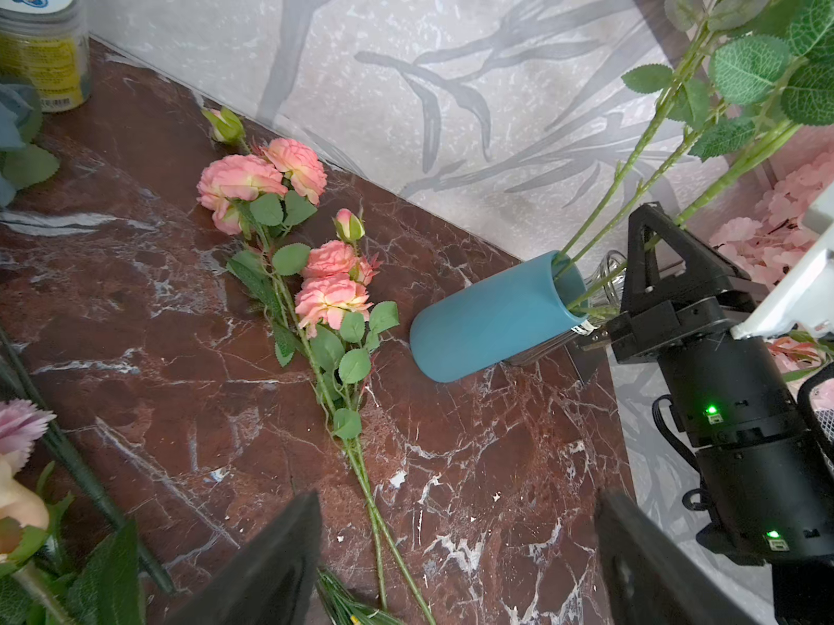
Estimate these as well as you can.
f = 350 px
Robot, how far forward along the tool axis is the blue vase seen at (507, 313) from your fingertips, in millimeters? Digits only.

249

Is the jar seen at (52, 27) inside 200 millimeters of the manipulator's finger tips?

no

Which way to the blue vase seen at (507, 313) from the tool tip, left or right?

right

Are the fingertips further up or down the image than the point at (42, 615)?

up

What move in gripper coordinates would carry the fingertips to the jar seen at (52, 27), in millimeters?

288 to the left; 144 up; 245 forward

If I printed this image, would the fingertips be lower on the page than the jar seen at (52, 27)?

yes

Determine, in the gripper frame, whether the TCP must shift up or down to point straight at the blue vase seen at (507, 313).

down

